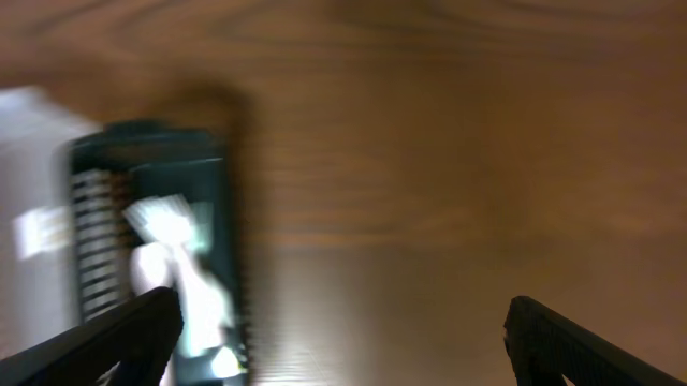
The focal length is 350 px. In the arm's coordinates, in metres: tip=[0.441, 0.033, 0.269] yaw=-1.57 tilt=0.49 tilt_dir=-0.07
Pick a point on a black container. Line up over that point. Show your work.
Black container: pixel (142, 160)
Where the gripper would land: (331, 239)
Gap right in the image ≈ -0.189 m
Gap up in the image ≈ 0.079 m
Image right, in the arm's axes = (cos(yaw), sin(yaw)) = (cos(-1.57), sin(-1.57)) = (0.001, -1.000)
Image up, in the arm's axes = (-sin(yaw), cos(yaw)) = (1.000, 0.001)
Move = gap right · image right + gap up · image up = -0.189 · (0.001, -1.000) + 0.079 · (1.000, 0.001) = (0.079, 0.189) m
Goal = tip + move = (0.441, 0.033) + (0.079, 0.189) = (0.520, 0.222) m
Length of the move = √(0.079² + 0.189²) = 0.205 m
Already lined up (within 0.02 m)? 0.205 ≥ 0.02, so no
